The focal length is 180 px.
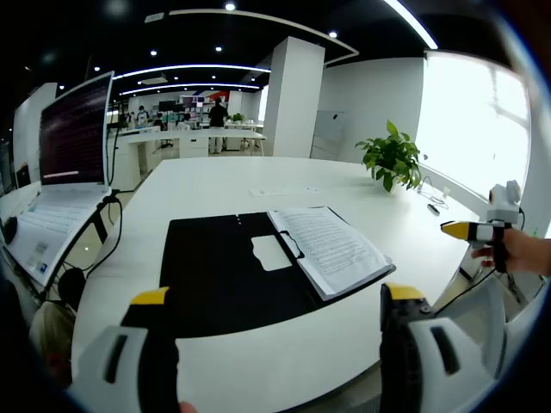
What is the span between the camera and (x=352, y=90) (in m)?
2.732

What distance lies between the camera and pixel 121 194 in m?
1.921

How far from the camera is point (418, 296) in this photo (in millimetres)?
69

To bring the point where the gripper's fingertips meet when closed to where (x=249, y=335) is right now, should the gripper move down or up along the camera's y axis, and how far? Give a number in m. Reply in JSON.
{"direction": "down", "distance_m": 0.123}

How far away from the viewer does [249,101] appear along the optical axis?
6.419 m

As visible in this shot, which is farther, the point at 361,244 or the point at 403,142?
the point at 403,142

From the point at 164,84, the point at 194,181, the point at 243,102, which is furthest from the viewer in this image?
the point at 243,102

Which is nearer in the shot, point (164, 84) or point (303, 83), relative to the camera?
point (303, 83)

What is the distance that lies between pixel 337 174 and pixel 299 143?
7.123 ft

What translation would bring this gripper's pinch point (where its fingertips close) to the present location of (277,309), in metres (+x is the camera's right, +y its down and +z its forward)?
(-0.003, 0.103, 0.137)

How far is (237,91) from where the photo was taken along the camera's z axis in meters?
6.042

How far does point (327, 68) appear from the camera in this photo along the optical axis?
3.223 m

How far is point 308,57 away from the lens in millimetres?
2240

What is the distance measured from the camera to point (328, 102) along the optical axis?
3352 mm

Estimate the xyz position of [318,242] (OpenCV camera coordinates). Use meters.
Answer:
(0.096, 0.082, 0.405)

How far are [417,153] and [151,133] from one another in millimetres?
3463

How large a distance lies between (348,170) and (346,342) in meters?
1.133

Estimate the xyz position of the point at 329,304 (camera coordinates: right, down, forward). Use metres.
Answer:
(0.088, 0.166, 0.267)

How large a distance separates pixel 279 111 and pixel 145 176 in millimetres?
2521

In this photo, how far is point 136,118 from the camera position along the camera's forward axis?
3.928m

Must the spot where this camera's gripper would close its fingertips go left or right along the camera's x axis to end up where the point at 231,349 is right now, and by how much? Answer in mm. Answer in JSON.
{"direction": "left", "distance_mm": 66}

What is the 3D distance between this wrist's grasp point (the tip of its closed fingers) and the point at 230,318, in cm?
17.2

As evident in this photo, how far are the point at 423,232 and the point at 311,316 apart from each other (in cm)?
56.6

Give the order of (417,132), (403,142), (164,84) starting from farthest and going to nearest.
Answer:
(164,84) → (417,132) → (403,142)

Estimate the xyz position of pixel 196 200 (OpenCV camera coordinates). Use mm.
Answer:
(-255, -18, 533)

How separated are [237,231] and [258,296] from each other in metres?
0.187

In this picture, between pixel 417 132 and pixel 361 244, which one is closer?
pixel 361 244
